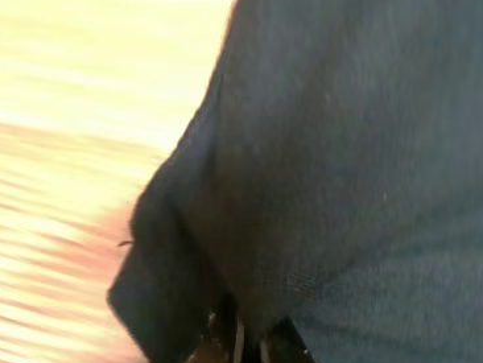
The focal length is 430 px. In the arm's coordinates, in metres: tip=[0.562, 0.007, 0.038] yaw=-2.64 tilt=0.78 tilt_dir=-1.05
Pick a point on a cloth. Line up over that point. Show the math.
Cloth: pixel (412, 188)
Where the gripper would land: (251, 314)
Gap right in the picture ≈ 0.053 m
Gap up in the picture ≈ 0.041 m
Picture right, in the arm's axes = (cos(yaw), sin(yaw)) = (cos(-2.64), sin(-2.64)) = (-0.877, -0.481)
Picture up, in the arm's axes = (-sin(yaw), cos(yaw)) = (0.481, -0.877)
Move = gap right · picture right + gap up · picture up = 0.053 · (-0.877, -0.481) + 0.041 · (0.481, -0.877) = (-0.027, -0.061) m
Goal = tip + move = (0.562, 0.007) + (-0.027, -0.061) = (0.535, -0.054) m
Distance to move = √((-0.027)² + (-0.061)²) = 0.067 m
Lined up before the move (within 0.02 m)? 0.067 ≥ 0.02, so no
